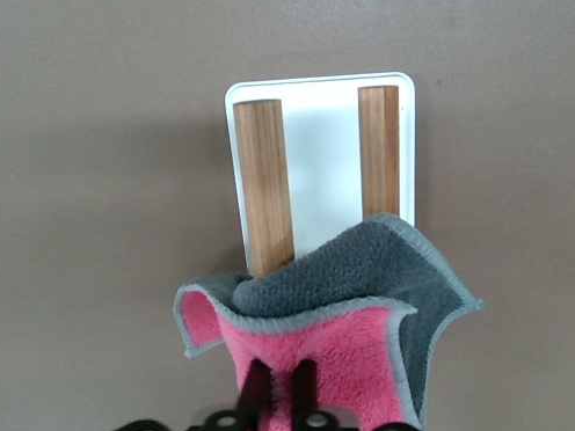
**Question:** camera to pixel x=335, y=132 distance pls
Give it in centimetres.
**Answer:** About 25.9 centimetres

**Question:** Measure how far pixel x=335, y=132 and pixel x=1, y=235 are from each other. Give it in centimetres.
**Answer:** About 22.7 centimetres

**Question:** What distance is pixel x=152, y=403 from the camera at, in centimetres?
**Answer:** About 34.2 centimetres

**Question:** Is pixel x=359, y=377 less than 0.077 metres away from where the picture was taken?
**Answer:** No

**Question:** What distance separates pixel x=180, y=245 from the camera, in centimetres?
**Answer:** About 29.5 centimetres

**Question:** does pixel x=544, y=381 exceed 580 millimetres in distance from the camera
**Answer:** No

